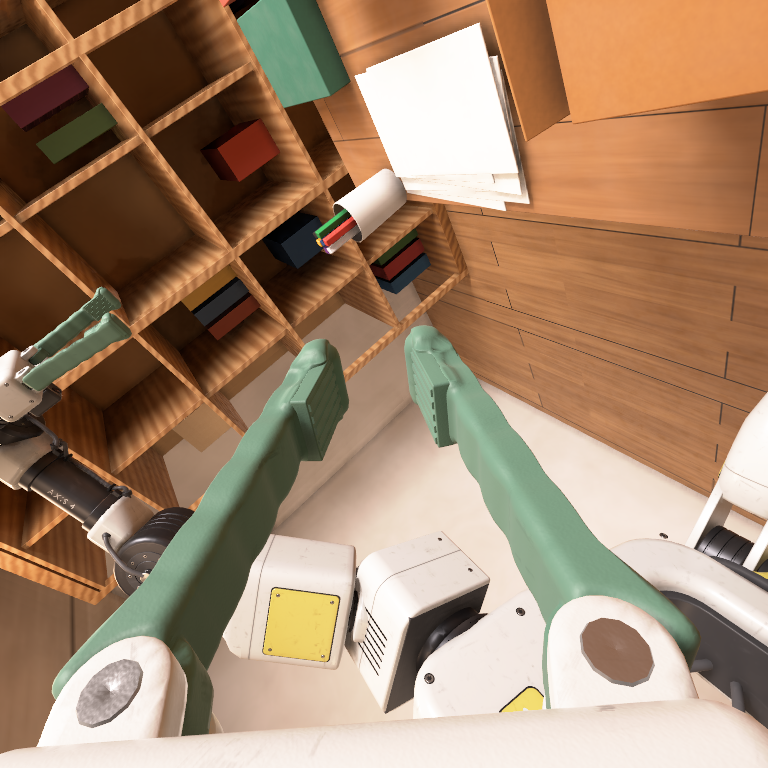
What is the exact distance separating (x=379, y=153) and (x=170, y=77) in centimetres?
157.2

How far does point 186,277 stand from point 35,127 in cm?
80.9

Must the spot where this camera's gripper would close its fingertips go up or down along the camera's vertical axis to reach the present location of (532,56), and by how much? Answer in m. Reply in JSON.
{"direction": "up", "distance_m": 0.255}

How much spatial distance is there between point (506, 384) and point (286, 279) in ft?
5.397

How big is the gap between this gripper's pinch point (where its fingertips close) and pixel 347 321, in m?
2.747

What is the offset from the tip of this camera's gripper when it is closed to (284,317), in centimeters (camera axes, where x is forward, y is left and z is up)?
(172.2, 42.9, 28.4)

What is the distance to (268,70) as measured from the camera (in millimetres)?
870

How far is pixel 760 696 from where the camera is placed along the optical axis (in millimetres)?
575

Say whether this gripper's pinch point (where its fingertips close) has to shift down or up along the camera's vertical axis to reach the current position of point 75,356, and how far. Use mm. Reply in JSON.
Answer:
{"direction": "up", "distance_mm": 26}

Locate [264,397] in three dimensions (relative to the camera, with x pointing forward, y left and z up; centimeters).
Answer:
(276.0, 75.5, -8.5)

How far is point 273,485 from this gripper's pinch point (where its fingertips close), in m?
0.068

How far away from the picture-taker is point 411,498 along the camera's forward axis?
2890 millimetres

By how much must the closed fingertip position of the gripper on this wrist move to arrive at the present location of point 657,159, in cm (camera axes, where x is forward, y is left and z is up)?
(29.4, -29.8, 23.6)

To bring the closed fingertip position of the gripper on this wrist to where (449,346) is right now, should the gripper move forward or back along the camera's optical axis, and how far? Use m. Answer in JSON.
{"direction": "back", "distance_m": 0.020}

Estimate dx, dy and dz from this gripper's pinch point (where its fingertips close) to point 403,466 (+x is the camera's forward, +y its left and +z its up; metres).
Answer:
(2.919, -0.142, -0.590)

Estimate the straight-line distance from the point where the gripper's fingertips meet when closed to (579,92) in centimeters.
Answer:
31.1

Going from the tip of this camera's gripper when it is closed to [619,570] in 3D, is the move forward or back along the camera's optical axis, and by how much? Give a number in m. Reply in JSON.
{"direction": "back", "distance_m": 0.101}

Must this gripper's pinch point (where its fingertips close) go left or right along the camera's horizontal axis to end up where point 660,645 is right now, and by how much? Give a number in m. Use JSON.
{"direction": "right", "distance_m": 0.043}

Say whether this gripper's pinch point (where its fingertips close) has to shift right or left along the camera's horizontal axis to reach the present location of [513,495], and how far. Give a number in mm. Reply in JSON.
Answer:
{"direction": "right", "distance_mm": 32}

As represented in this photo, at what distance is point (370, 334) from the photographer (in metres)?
3.026
